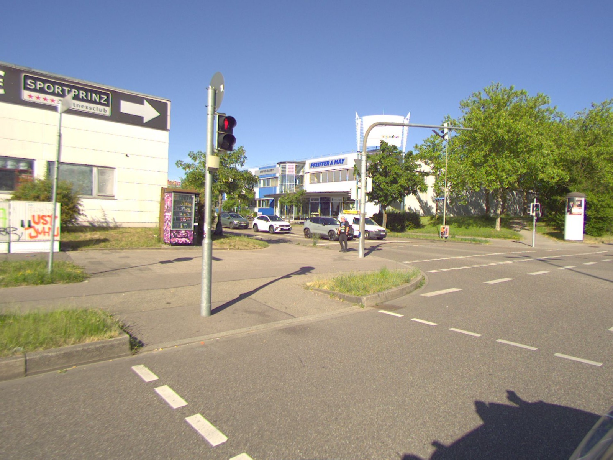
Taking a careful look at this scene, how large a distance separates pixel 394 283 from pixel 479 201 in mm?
69280

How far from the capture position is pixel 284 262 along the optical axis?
1246 cm

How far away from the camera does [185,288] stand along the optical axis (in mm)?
7684

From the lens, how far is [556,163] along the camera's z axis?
1549 inches

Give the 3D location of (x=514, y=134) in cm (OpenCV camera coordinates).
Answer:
(2023, -894, 3665)

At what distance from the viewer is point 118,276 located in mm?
8418

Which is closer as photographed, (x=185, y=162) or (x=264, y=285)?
(x=264, y=285)

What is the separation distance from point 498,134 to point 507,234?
8.82 m

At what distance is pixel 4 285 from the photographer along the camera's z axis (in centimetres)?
702

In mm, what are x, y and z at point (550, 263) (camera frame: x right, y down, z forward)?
(9552, 1275, 14795)

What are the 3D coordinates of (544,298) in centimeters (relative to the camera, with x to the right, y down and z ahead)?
(497, 136, 789)

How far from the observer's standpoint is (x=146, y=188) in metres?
18.0

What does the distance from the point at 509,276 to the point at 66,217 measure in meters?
14.6

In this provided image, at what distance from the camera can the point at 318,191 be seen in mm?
57119

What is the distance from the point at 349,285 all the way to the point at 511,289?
408cm

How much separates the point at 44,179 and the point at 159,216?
5.00 m

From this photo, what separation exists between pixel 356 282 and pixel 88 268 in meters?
6.33

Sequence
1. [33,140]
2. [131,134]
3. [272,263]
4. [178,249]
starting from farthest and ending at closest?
[131,134]
[33,140]
[178,249]
[272,263]

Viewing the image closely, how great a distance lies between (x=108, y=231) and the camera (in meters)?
14.4

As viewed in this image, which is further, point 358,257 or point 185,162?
point 185,162

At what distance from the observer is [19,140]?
1488 centimetres

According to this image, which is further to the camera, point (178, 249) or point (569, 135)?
point (569, 135)

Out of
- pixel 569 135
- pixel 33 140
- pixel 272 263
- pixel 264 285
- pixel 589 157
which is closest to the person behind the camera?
pixel 264 285
